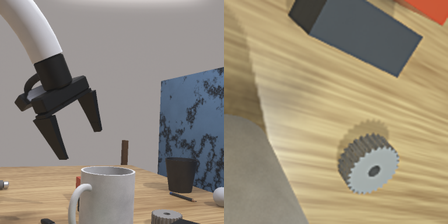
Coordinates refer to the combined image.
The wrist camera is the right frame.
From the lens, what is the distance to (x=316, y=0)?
19.3 cm

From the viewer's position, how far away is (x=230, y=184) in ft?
0.59

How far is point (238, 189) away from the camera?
177mm

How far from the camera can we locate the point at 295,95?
0.25 metres
